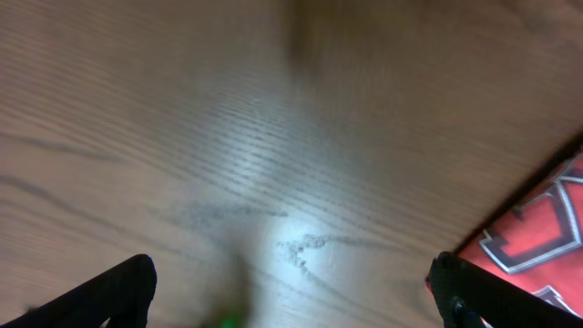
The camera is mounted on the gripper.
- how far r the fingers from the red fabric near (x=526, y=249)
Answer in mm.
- 202 mm.
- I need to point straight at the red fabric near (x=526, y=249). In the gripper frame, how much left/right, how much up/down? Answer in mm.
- Right 166 mm / down 72 mm.
